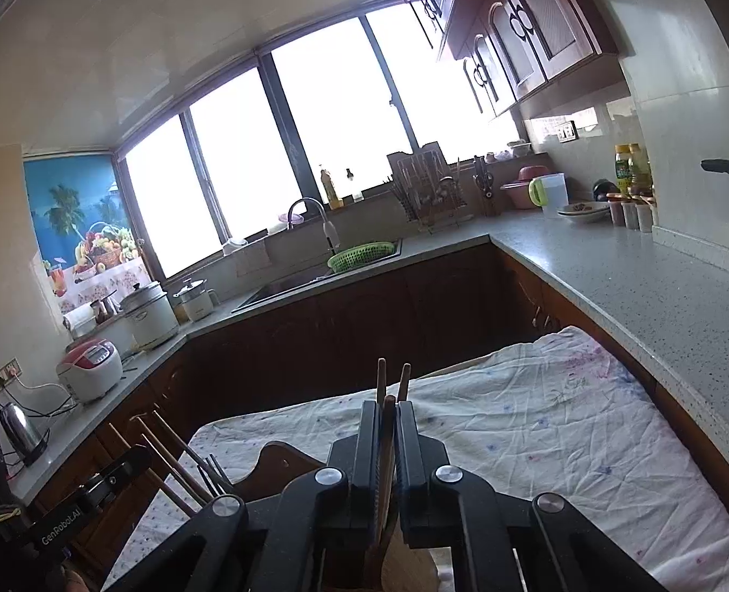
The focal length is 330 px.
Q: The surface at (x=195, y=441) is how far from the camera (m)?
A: 0.57
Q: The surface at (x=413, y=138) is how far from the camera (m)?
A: 1.73
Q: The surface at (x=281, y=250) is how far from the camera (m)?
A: 1.80
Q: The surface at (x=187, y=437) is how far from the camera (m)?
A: 1.21
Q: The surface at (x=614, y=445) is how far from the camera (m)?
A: 0.25
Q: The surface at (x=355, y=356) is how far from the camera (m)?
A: 1.37
